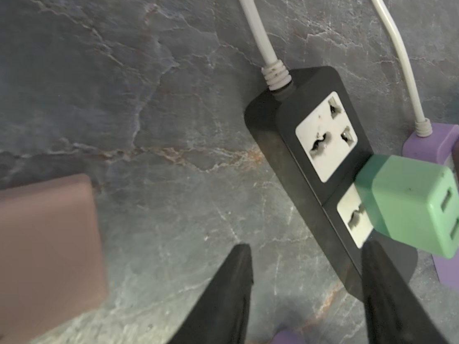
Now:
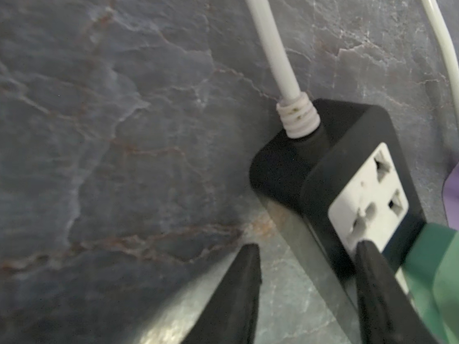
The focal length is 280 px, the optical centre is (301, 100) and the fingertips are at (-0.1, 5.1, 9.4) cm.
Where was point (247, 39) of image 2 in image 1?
[241, 26]
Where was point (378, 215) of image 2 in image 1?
[333, 141]
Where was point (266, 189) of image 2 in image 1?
[255, 122]
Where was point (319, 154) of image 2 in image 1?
[287, 95]
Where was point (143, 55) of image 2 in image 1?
[175, 33]
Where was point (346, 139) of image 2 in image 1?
[306, 86]
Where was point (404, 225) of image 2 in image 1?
[355, 153]
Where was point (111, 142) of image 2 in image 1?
[157, 86]
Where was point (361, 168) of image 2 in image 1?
[318, 106]
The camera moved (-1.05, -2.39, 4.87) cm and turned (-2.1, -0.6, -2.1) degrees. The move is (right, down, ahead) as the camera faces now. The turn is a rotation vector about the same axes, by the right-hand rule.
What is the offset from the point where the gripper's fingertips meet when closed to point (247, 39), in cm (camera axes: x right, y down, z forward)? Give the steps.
Same point in image 1: (241, 26)
Lens distortion: small, but non-square pixels can throw off triangulation
Depth ≈ 10.2 cm
Right of the camera = (x − centre x) × depth / focal length = (247 − 301) × 10.2 / 280 = -2.0 cm
Down from the camera = (y − centre y) × depth / focal length = (39 − 100) × 10.2 / 280 = -2.2 cm
Offset = (right, down, depth) − fingertips = (-2.0, -2.2, 10.2) − (-0.1, 5.1, 9.4) = (-1.9, -7.3, 0.8) cm
Would the fingertips close on that exact spot? no
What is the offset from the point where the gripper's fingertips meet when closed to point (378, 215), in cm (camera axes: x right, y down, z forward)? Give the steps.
Same point in image 1: (333, 141)
Lens distortion: small
Corrected for the turn = (333, 141) rotated by (2.1, 0.6, 2.1) degrees = (334, 132)
Shift in y = 132 − 215 = -83 px
Pixels from centre = 132 − 100 = 32 px
Depth = (focal length × move down − pixels from centre × move ahead) / shift = (280 × (-2.39) − 32 × 4.87) / (-83) = (-669.2 − 155.84) / (-83) = -825.04 / (-83) = 9.9 cm
Right of the camera ≈ 2.7 cm
Down from the camera ≈ 3.8 cm
Offset = (right, down, depth) − fingertips = (2.7, 3.8, 9.9) − (-0.1, 5.1, 9.4) = (2.8, -1.3, 0.5) cm
Would the fingertips close on that exact spot? maybe
